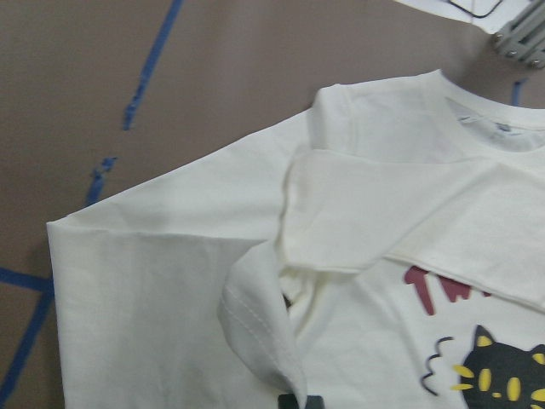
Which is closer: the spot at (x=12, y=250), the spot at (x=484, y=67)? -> spot at (x=12, y=250)
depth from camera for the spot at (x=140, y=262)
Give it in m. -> 0.323
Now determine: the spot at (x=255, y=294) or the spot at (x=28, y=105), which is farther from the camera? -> spot at (x=28, y=105)
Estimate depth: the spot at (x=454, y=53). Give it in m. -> 0.466
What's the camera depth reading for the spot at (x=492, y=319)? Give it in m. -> 0.371
